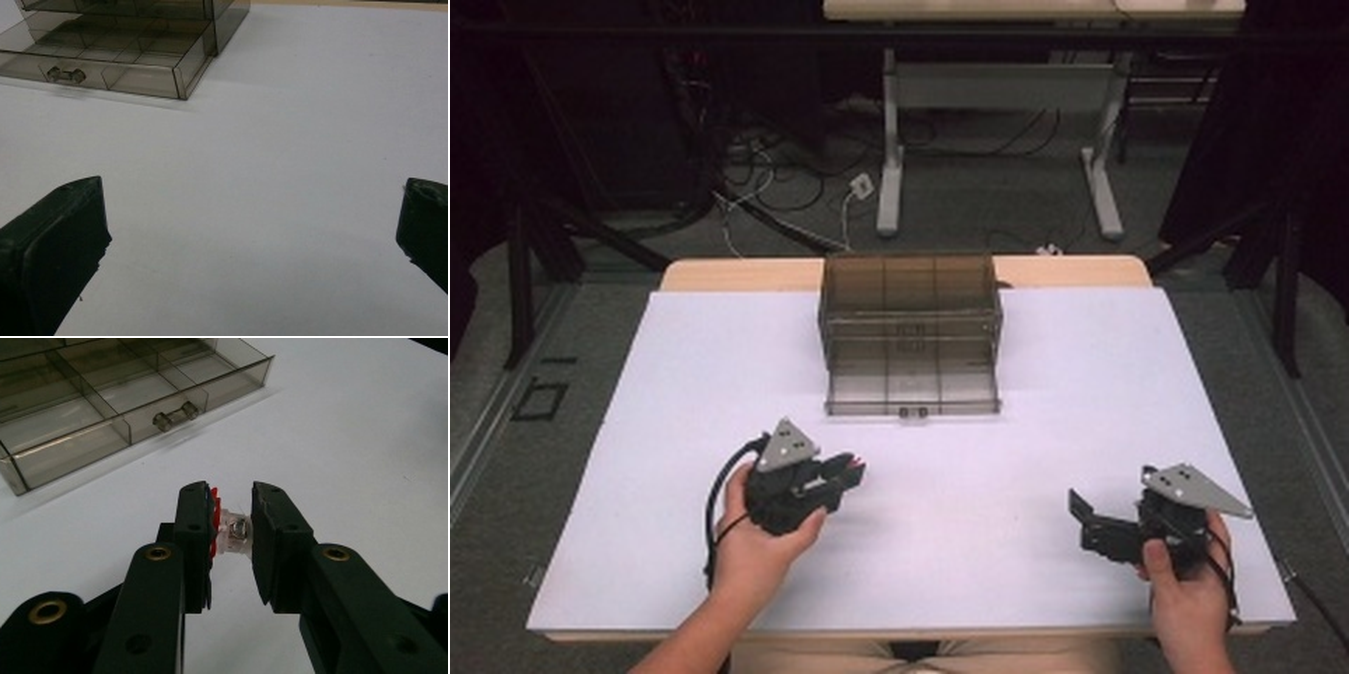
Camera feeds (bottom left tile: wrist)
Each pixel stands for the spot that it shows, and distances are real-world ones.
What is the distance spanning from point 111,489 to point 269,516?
0.421 feet

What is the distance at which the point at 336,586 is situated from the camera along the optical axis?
0.06 m

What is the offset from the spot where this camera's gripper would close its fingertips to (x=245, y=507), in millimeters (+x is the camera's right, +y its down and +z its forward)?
(9, -6, 83)

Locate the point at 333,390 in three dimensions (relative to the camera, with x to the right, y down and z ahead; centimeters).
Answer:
(11.0, -11.6, 30.9)

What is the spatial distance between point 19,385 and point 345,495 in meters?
0.26

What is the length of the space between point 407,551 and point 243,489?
112 mm

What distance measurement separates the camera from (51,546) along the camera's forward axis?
0.508ft

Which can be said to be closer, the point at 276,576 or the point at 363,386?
the point at 276,576

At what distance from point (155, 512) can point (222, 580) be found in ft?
0.19

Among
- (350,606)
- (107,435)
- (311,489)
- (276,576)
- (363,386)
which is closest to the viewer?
(350,606)

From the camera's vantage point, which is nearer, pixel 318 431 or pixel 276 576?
pixel 276 576

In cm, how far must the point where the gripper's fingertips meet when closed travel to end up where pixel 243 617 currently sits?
6.3

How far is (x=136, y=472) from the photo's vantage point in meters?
0.20

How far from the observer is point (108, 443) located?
0.638 feet

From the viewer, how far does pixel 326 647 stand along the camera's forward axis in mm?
69

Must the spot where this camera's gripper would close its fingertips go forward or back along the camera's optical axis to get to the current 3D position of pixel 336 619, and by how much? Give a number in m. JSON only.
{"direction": "back", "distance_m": 0.052}

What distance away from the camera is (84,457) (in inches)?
7.39

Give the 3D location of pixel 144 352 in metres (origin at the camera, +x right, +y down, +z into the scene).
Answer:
(-0.075, -0.145, 0.281)

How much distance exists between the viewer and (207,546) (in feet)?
0.27

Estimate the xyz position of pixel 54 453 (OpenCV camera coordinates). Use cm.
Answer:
(-9.8, -3.0, 16.9)

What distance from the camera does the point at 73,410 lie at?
21.9 cm

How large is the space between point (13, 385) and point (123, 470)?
0.396ft

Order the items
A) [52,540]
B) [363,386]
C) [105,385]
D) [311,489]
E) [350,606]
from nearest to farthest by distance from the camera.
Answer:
[350,606] < [52,540] < [311,489] < [105,385] < [363,386]

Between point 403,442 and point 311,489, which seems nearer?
point 311,489

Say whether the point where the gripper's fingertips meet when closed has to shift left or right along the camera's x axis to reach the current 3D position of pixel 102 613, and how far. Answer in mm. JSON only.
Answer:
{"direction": "left", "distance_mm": 32}

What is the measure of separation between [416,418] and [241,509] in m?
0.22

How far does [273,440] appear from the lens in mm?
242
